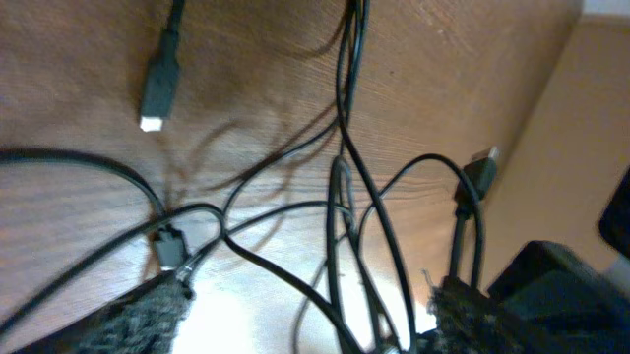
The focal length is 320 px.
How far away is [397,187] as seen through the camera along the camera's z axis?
1.137ft

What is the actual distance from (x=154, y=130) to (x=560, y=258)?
0.199m

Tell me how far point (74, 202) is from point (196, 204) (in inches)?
2.10

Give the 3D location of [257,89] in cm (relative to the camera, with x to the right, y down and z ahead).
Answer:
(-3.0, -4.5, 16.4)

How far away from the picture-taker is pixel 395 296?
0.526 m

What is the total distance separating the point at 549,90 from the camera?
73.8cm

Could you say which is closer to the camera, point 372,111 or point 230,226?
point 230,226

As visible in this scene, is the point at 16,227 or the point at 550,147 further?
the point at 550,147

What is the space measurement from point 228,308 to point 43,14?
0.190 meters

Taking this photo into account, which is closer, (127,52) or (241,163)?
(127,52)

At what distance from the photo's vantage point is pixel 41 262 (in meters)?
0.124

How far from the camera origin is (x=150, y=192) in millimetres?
144

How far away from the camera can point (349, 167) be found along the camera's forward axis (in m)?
0.258

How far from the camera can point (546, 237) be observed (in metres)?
0.737

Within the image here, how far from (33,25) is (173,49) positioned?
41 millimetres

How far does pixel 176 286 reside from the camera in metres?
0.093

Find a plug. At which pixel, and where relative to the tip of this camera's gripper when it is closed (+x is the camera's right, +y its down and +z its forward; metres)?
[156, 93], offset (-0.062, -0.067, 0.030)

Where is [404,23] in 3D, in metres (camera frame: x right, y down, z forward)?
(0.064, -0.113, 0.232)
